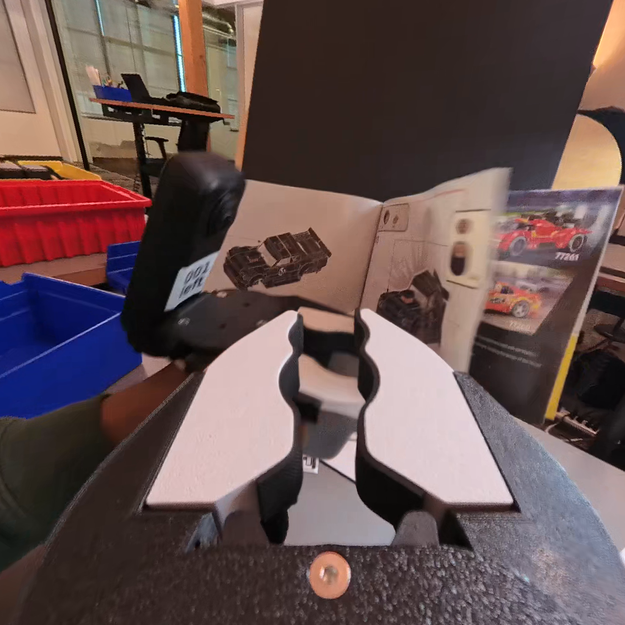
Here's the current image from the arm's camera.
Give me the depth of the spot at (206,386). No need to be exact. Answer in a sentence. -> Relative to the camera, the spot at (206,386) sits at a depth of 9 cm.
depth check: the spot at (161,210) vs the spot at (6,23), which is farther
Answer in a sentence. -> Looking at the spot at (161,210) and the spot at (6,23), the one further back is the spot at (6,23).
Which of the spot at (445,529) and the spot at (170,7) is the camera farther from? Answer in a sentence. -> As for the spot at (445,529) and the spot at (170,7), the farther away is the spot at (170,7).
Please verify whether the lens is less than 60 cm from the spot at (327,210). Answer yes or no. -> Yes.
depth from camera for the spot at (554,611)
No need to be exact. Answer in a sentence. -> The distance from the camera to the spot at (554,611) comes out to 4 cm.
